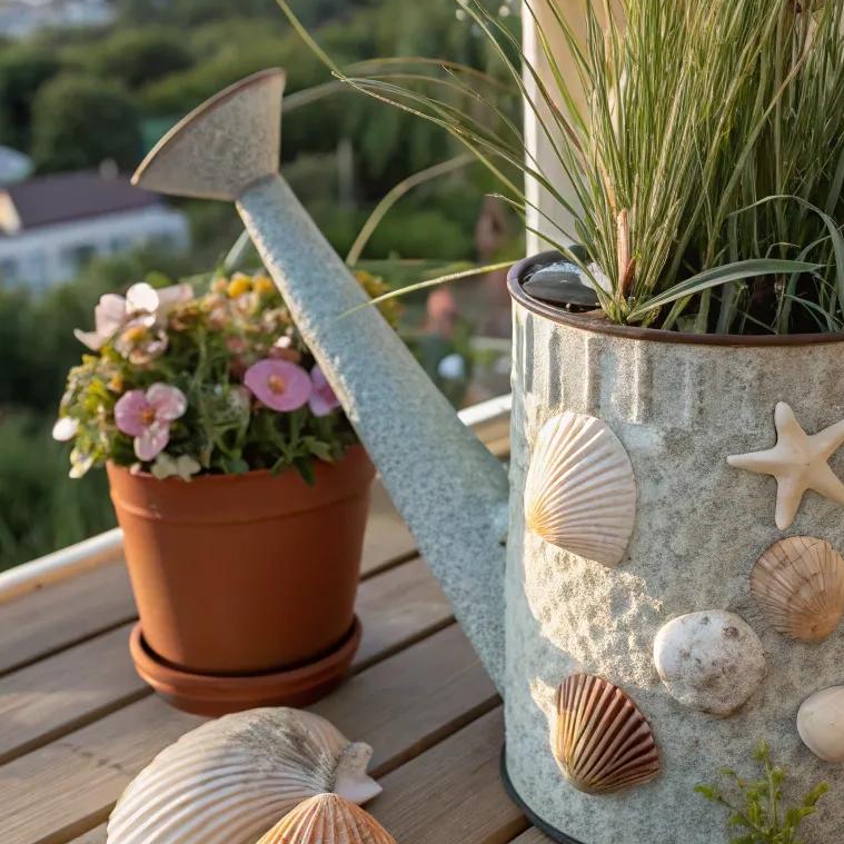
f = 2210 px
(1) What's the biggest dimension of the terracotta saucer? [inches] No need to be exact. Number only.
Solution: 4
(2) Let's figure out how wide the terracotta pot is. [inches] No need to be exact. Number only.
Solution: 4
(3) How far does the small ribbed shell near <227, 794> lie from the point of view of this shot? [inches] No need to be exact. Number only.
Solution: 34
